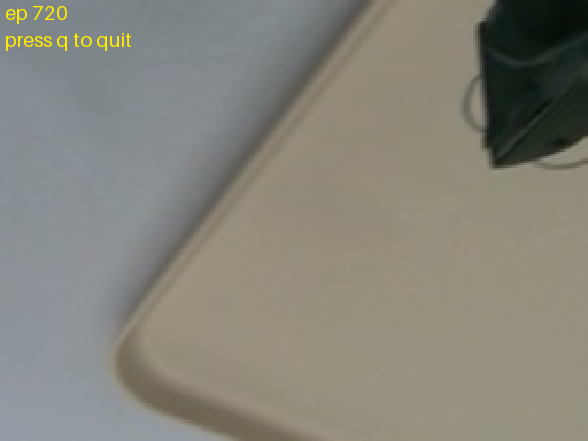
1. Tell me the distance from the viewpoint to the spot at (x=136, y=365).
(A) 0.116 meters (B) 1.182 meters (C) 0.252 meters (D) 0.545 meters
(C) 0.252 meters
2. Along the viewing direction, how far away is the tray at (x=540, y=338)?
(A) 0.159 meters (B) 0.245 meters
(B) 0.245 meters
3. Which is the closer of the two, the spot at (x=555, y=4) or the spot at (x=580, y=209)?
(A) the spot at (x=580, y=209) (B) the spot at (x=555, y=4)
(B) the spot at (x=555, y=4)
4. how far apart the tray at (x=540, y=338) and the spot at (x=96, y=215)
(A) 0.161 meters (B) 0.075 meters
(A) 0.161 meters
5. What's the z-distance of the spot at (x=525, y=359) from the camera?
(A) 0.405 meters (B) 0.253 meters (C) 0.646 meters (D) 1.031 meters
(B) 0.253 meters
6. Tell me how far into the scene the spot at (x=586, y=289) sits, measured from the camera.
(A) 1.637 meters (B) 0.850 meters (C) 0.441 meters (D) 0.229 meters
(D) 0.229 meters
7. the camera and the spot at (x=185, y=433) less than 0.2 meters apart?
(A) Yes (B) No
(B) No
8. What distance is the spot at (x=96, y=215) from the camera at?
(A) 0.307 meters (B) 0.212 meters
(B) 0.212 meters
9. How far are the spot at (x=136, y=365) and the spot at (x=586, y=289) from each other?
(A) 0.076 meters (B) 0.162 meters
(B) 0.162 meters
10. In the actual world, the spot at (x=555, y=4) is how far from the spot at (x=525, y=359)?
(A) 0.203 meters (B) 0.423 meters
(A) 0.203 meters
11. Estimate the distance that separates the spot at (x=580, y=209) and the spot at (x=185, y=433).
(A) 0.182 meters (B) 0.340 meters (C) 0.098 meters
(A) 0.182 meters
